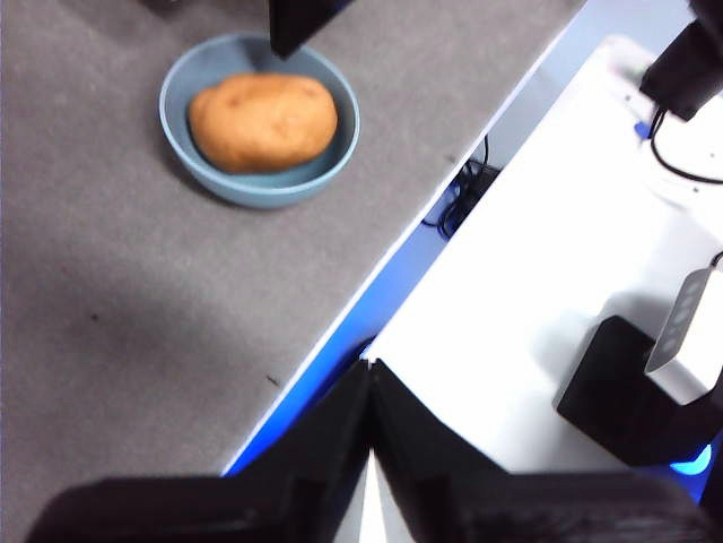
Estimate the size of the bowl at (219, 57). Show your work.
Real size ~ 12.2 cm
Edge pixels: (191, 48), (326, 184)
Size in pixels = sqrt((326 - 191)**2 + (184 - 48)**2) = 192 px
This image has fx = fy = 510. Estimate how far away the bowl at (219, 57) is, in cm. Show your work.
Distance = focal length * real size / size in pixels = 510 * 12.2 / 192 = 32.4 cm
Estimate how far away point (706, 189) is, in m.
0.447
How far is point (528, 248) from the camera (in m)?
0.386
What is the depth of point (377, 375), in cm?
11.9
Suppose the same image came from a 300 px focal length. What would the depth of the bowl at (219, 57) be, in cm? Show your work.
Distance = focal length * real size / size in pixels = 300 * 12.2 / 192 = 19.1 cm
